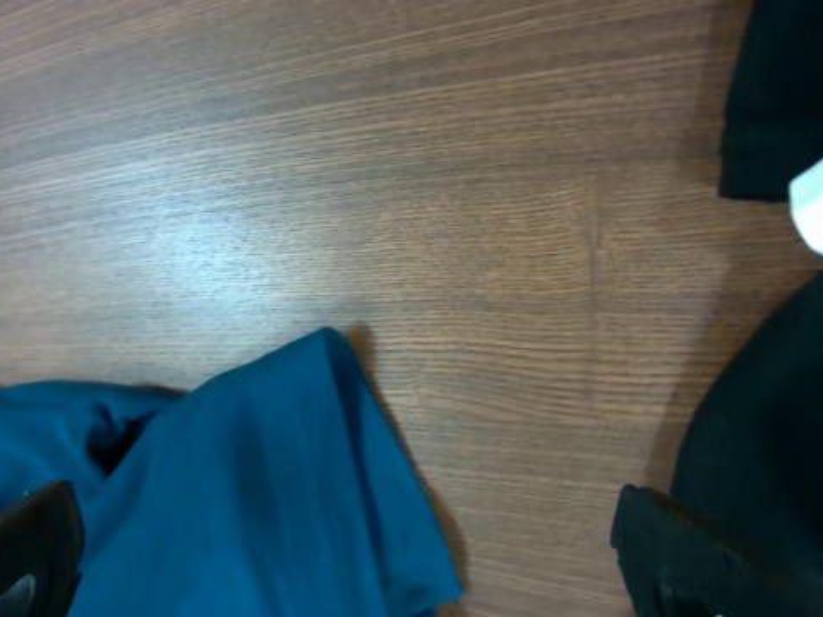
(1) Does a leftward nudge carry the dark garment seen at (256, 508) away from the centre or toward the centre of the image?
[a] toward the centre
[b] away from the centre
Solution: b
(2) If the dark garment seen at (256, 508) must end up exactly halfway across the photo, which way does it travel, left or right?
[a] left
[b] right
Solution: b
